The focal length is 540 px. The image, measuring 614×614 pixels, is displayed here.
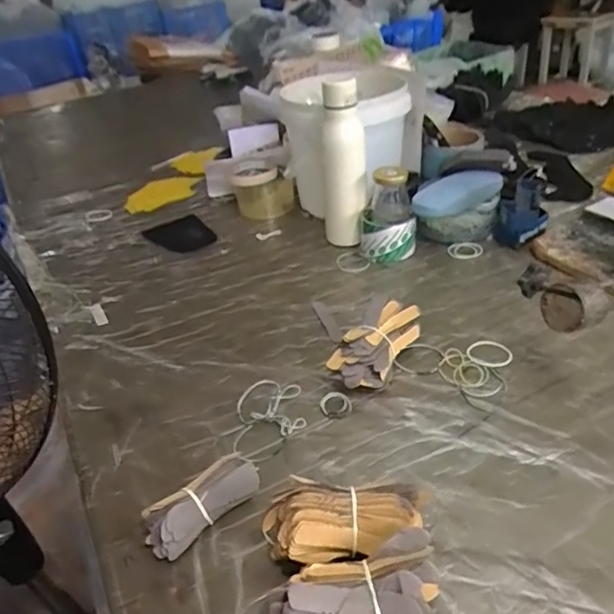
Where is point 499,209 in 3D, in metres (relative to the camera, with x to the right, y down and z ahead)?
(0.283, -0.143, 0.788)

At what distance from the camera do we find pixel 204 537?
448 millimetres

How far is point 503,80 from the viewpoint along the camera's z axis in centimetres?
130.1

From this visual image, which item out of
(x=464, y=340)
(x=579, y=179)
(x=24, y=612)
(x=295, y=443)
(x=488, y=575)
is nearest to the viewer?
(x=488, y=575)

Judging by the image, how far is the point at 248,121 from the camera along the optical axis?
117.2 cm

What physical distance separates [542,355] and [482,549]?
259 mm

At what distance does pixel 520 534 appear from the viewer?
42.7cm

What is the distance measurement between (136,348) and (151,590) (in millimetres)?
321

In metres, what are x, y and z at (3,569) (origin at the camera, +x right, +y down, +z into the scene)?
(-0.374, 0.323, 0.661)

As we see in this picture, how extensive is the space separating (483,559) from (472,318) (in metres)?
0.322

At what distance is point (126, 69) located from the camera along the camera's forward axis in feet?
5.895

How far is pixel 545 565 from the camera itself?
1.335 ft

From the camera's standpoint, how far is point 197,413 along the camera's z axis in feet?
1.860

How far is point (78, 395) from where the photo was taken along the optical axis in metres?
0.597

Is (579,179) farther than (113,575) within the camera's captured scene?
Yes

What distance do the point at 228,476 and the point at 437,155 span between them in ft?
2.099

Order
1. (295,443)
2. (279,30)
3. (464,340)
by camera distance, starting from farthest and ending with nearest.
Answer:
(279,30)
(464,340)
(295,443)

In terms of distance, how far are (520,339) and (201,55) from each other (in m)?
1.724

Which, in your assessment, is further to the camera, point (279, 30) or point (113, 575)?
point (279, 30)

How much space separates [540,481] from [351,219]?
0.472m

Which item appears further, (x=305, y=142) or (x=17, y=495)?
(x=305, y=142)

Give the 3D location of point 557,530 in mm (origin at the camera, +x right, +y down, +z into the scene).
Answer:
(200, 178, 428)

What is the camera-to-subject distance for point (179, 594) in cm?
40.6
